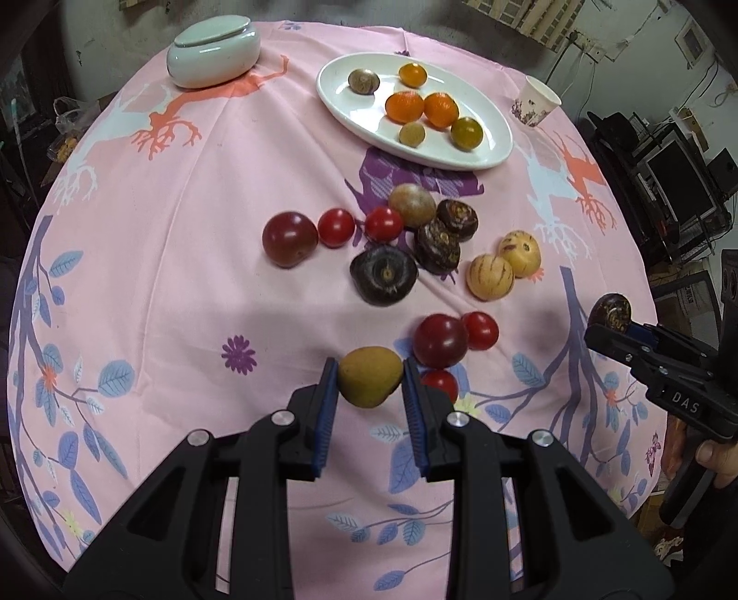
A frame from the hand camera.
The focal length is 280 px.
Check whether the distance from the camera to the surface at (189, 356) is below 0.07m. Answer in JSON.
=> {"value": false}
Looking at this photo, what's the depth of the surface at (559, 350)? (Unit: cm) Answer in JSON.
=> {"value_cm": 24.3}
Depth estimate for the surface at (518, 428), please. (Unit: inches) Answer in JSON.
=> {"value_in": 8.1}
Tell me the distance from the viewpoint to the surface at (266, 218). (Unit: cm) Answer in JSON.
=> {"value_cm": 21.7}
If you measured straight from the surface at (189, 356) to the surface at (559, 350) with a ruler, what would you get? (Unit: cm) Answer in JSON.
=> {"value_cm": 33.4}
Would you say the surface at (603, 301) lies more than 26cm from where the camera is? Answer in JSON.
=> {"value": false}
